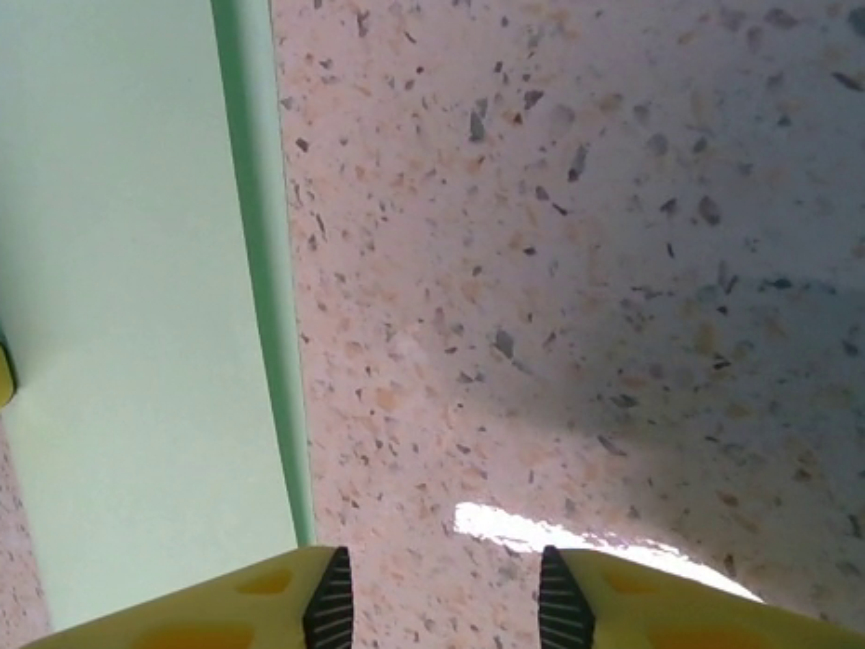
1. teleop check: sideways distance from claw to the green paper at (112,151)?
Left 65 mm
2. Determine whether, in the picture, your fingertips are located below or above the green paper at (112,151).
Below
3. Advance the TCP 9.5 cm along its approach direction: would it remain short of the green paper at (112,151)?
No
